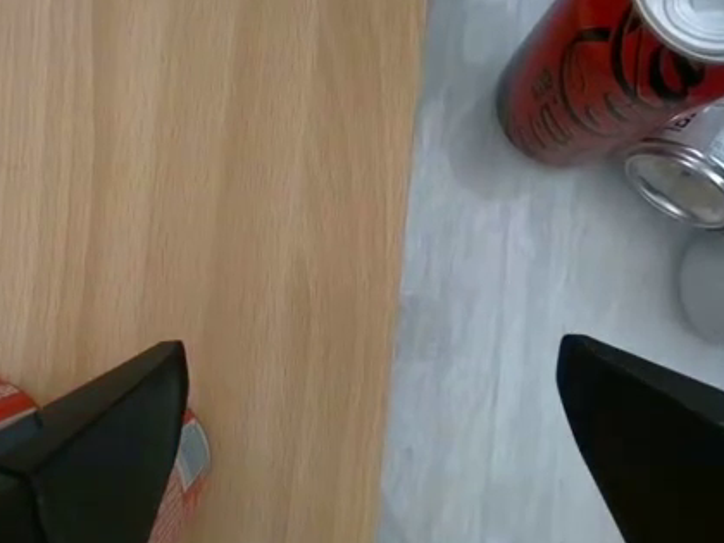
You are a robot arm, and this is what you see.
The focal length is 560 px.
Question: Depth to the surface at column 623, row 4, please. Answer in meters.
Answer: 0.171m

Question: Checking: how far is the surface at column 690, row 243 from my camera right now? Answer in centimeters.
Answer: 28.2cm

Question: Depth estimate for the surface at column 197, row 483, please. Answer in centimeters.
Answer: 21.3cm

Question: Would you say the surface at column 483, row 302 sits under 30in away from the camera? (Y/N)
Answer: Y

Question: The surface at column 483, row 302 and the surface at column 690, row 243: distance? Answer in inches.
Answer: 4.0in

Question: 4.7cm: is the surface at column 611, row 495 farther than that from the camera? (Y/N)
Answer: Y

